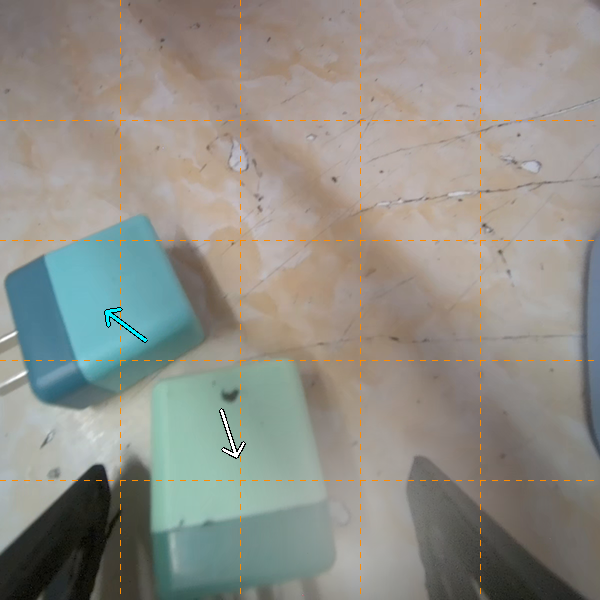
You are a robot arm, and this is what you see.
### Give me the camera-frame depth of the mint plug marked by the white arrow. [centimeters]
Estimated at 7.9 cm.

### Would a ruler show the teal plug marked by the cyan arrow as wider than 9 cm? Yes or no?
No.

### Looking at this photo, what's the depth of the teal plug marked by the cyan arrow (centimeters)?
About 9.2 cm.

